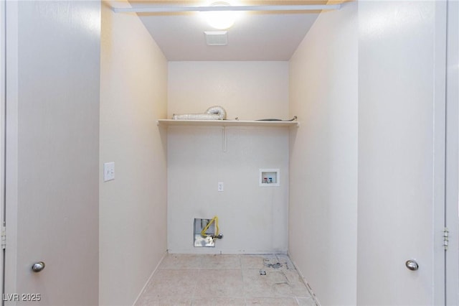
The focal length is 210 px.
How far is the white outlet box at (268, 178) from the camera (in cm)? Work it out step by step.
Edges: (259, 177), (279, 177)
Actual size ~ 27.1 cm
Size in the image = 279 - 259 = 20 px
Depth = focal length * actual size / size in the image = 210 * 27.1 / 20 = 284.6 cm
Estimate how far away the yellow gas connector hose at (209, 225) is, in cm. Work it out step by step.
Edges: (215, 215), (215, 238)
Actual size ~ 29.3 cm
Size in the image = 238 - 215 = 23 px
Depth = focal length * actual size / size in the image = 210 * 29.3 / 23 = 267.5 cm
